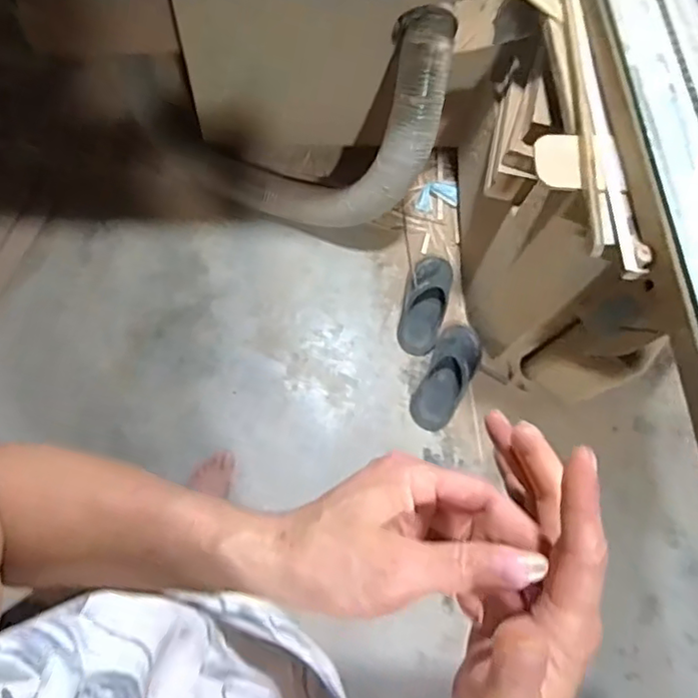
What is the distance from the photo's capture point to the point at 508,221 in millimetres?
1304

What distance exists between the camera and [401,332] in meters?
1.61

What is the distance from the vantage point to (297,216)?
151.8 cm

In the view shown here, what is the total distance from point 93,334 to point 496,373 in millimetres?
1083

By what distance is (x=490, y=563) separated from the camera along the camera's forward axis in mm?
305

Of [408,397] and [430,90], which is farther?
[408,397]

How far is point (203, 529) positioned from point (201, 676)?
67mm

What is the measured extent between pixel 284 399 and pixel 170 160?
100.7 centimetres

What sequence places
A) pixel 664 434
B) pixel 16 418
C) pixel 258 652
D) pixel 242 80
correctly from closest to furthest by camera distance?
pixel 258 652 < pixel 242 80 < pixel 16 418 < pixel 664 434

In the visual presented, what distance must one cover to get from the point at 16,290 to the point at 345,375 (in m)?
0.97

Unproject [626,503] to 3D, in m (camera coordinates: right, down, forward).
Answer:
(0.631, 0.341, 1.520)

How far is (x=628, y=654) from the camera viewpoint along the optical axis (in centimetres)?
147.8

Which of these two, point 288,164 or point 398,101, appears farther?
point 288,164

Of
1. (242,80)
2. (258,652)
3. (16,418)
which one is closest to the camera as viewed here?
(258,652)

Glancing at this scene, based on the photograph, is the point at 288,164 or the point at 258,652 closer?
the point at 258,652

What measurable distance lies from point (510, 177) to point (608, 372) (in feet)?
1.49

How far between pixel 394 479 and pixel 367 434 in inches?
47.80

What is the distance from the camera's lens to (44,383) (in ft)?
4.80

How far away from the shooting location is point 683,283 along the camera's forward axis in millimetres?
809

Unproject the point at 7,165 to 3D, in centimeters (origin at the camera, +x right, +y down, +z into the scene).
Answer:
(-107.8, -57.3, 163.1)

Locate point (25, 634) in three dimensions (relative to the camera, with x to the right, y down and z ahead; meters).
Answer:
(-0.122, 0.106, 0.222)

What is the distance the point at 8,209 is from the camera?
1620mm

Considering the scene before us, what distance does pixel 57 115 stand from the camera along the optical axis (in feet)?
5.29
